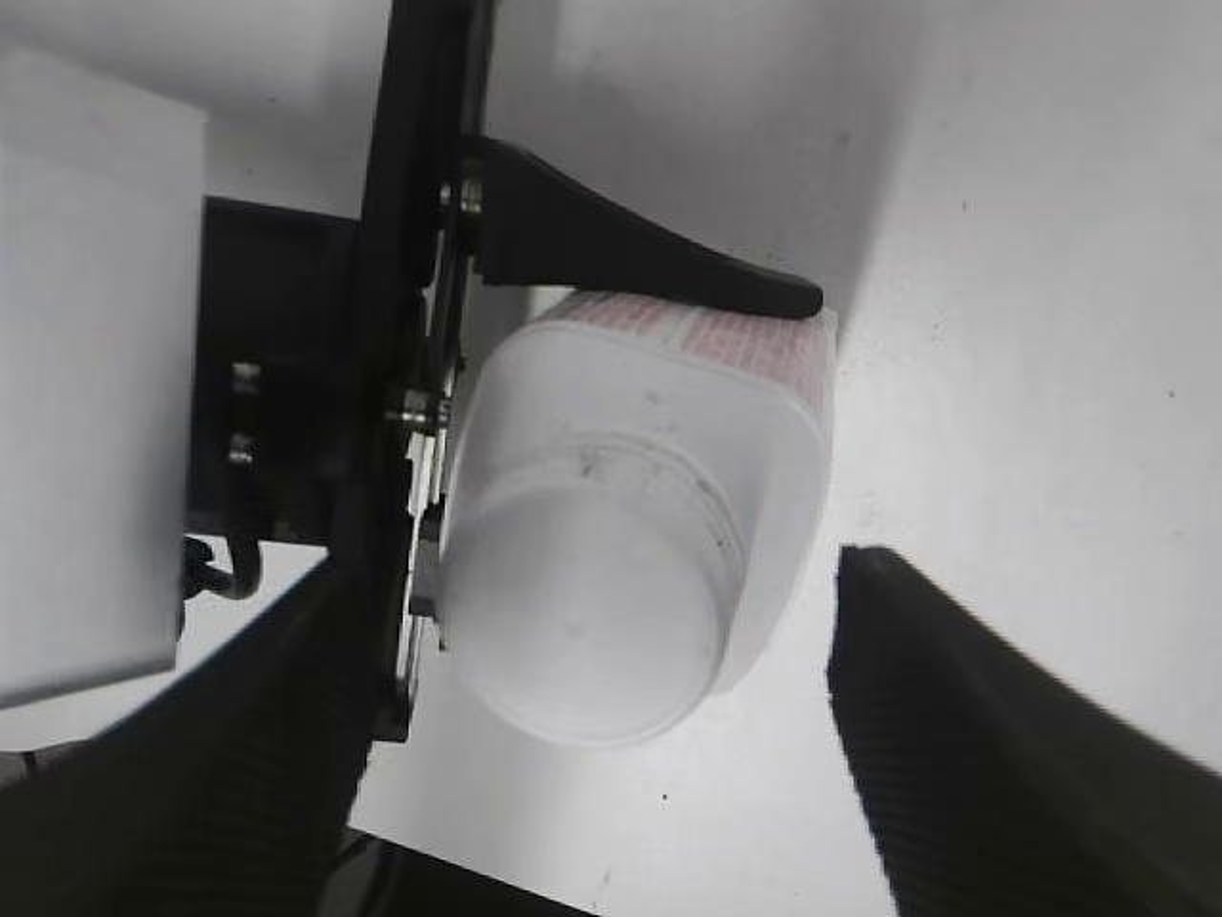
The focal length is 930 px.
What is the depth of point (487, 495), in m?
0.119
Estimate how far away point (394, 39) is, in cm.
16.1
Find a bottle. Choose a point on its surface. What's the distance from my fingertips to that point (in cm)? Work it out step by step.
Where the fingertips would meet: at (606, 620), depth ≈ 12.1 cm
Bottle: at (638, 476), depth ≈ 11.6 cm
Forward = object depth - fingertip depth = 11.6 - 12.1 = -0.5 cm
Right of the fingertips ≈ 0.4 cm
Down from the fingertips ≈ -1.9 cm
Straight-line distance = √(forward² + right² + down²) = √((-0.5)² + 0.4² + (-1.9)²) = 2.0 cm
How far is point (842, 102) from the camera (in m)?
0.205
